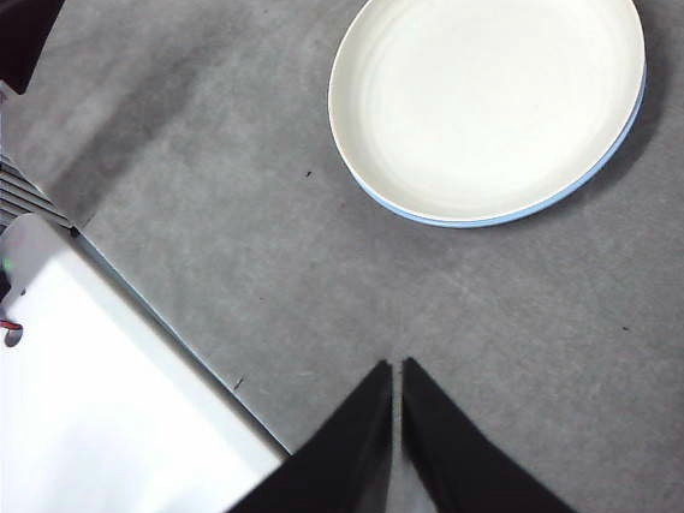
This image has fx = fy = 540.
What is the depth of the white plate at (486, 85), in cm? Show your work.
Physical size ≈ 20.4 cm
Opposite edges: (328, 94), (643, 94)
Size in pixels = 643 - 328 = 315 px
Depth = focal length * physical size / size in pixels = 540 * 20.4 / 315 = 35.0 cm
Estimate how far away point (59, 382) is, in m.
0.41
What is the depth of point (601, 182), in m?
0.33
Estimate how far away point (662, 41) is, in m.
0.35
